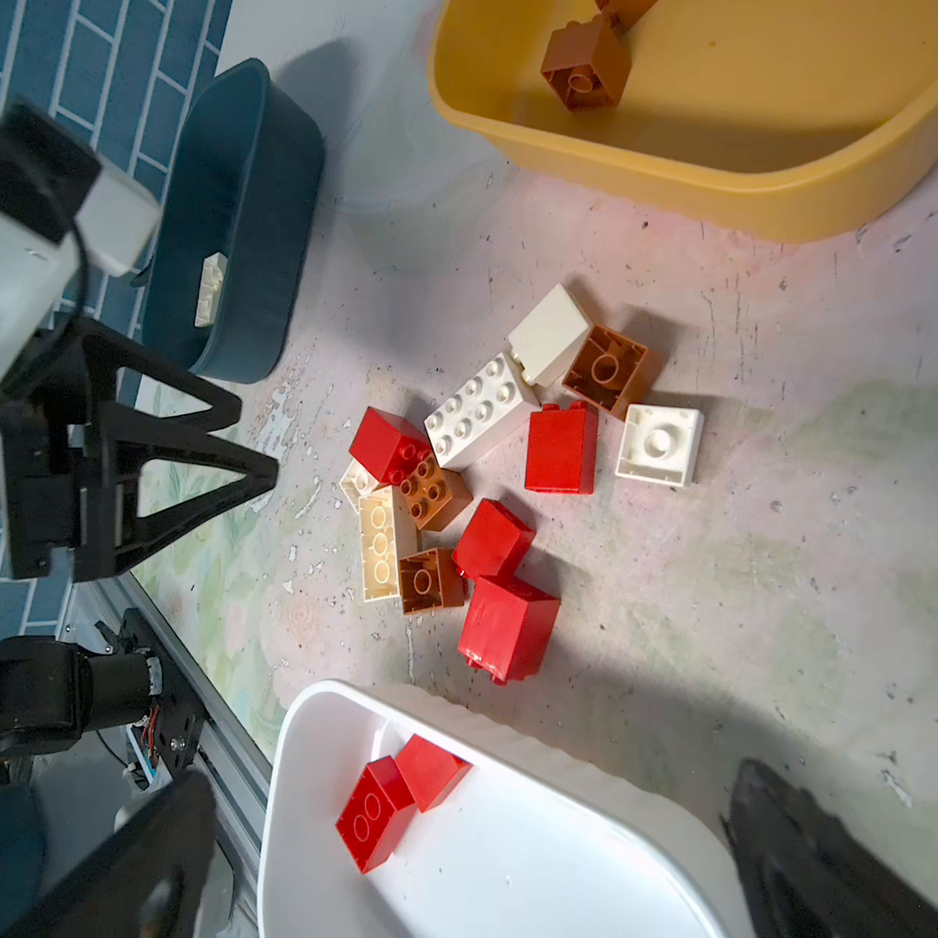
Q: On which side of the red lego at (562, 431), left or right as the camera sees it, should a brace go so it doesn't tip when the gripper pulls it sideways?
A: left
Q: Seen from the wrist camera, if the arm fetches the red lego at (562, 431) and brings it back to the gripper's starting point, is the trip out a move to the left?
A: no
